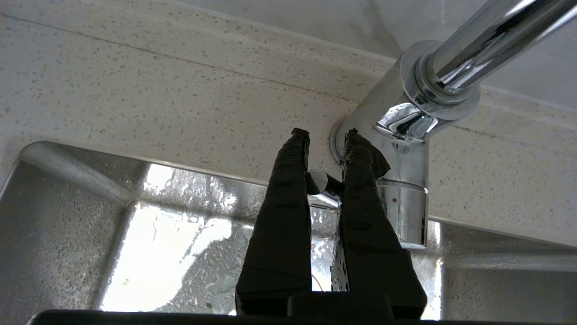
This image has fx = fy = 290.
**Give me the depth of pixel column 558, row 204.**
Approx. 29.1 centimetres.

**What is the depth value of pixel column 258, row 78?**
Approx. 27.3 centimetres.

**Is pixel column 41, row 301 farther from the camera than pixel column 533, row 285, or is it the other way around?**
Pixel column 533, row 285.

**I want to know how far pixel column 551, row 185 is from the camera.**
Approx. 29.5 centimetres.

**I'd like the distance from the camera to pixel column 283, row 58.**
Approx. 27.1 centimetres.

